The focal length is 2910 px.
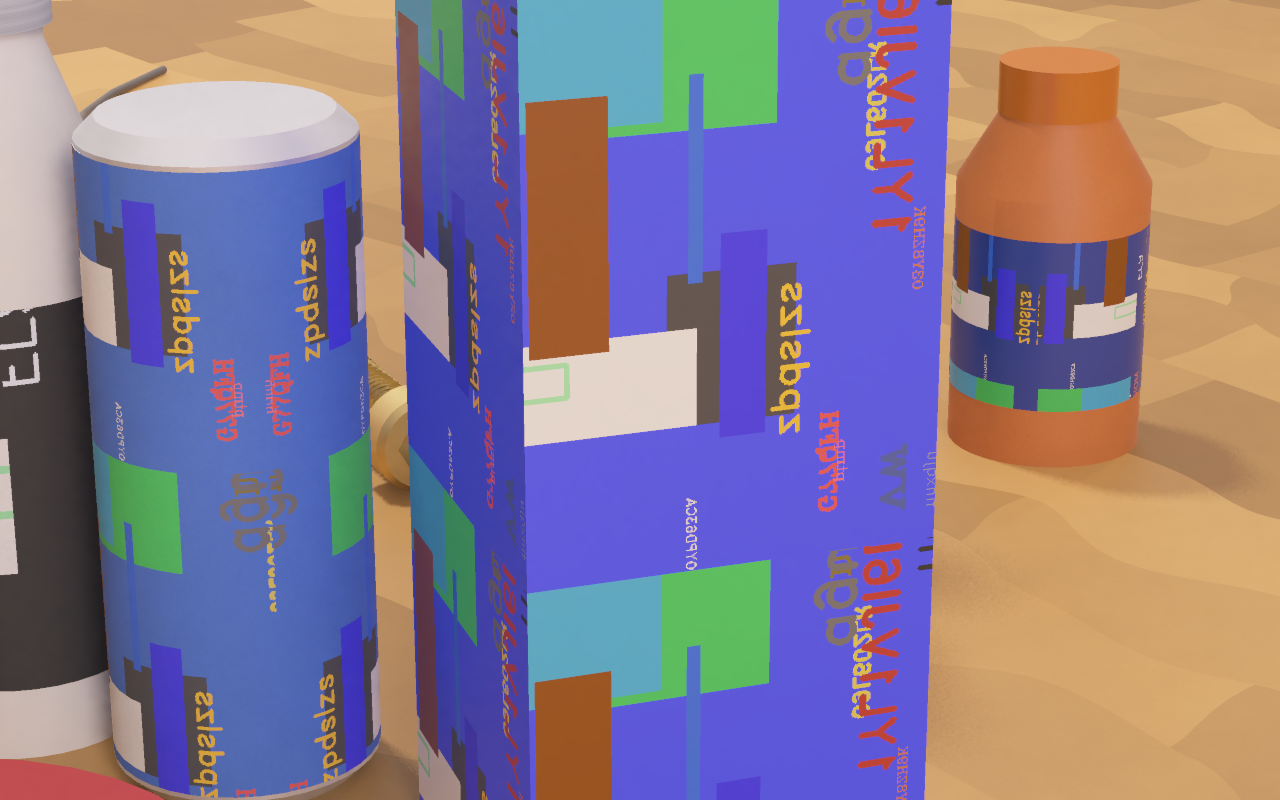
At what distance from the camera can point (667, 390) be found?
46.2 centimetres

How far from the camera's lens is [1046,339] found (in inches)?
28.60

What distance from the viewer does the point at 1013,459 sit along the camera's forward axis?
2.426 feet

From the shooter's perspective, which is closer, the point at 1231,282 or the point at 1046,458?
the point at 1046,458

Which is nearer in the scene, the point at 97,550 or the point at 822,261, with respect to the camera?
the point at 822,261

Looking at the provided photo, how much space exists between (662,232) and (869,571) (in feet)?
0.238

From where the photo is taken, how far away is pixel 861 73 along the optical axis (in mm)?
456

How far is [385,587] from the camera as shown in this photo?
0.666 metres

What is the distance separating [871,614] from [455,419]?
0.078 m

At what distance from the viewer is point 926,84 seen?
460 mm

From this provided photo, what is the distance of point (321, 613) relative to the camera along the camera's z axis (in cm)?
55.3

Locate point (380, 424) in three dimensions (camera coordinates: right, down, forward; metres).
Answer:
(-0.064, 0.006, 0.714)

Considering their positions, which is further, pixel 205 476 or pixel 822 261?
pixel 205 476

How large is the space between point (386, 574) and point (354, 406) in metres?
0.130

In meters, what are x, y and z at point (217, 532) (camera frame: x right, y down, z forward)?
(-0.078, 0.025, 0.540)

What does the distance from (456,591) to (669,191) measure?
95 millimetres

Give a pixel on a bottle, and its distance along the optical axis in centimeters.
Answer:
[1050, 269], 72.0 centimeters

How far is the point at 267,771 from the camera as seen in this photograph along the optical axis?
557mm
